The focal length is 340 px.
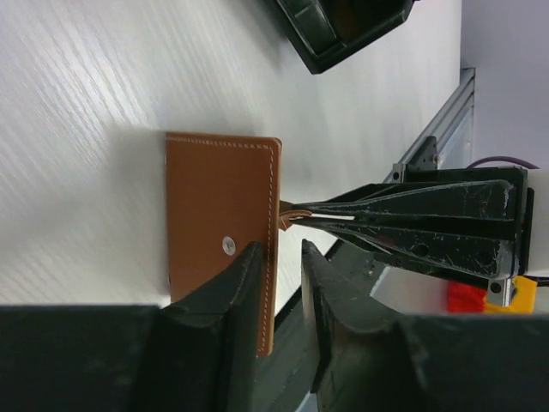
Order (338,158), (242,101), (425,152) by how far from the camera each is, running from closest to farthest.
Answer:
(242,101) → (338,158) → (425,152)

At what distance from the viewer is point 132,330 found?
33 mm

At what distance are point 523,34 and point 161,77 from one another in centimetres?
60.2

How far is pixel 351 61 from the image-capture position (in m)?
0.313

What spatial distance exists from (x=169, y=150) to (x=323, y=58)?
0.391ft

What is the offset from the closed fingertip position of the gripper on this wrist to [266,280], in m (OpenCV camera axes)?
(-0.007, 0.014, 0.003)

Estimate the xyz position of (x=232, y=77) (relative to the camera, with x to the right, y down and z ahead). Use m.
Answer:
(-0.030, -0.083, 0.215)

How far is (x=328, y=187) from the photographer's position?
32.8cm

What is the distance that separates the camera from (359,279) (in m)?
0.414

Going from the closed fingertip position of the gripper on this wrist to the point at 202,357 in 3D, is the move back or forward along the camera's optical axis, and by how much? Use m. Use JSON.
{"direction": "back", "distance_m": 0.102}

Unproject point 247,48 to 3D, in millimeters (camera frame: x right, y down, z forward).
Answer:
(-21, -104, 219)

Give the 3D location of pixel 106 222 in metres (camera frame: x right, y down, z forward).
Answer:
(-0.090, 0.008, 0.174)

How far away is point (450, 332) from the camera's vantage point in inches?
1.26

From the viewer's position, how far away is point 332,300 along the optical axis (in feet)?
0.268

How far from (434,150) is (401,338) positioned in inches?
20.97

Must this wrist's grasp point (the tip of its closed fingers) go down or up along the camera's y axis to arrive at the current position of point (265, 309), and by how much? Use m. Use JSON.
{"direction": "down", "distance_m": 0.027}

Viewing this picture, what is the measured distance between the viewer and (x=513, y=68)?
56.2cm

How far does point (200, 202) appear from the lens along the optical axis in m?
0.177

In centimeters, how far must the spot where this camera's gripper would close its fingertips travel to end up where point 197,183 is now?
6.0

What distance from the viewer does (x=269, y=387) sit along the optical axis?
31.7 centimetres

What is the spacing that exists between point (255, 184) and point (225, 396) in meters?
0.102

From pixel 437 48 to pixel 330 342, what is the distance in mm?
525

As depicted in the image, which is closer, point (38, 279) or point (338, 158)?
point (38, 279)

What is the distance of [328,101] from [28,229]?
0.241m

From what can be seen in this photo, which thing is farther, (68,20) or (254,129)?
(254,129)

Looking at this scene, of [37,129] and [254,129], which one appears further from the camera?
[254,129]

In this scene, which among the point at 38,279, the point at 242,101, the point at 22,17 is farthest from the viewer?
the point at 242,101
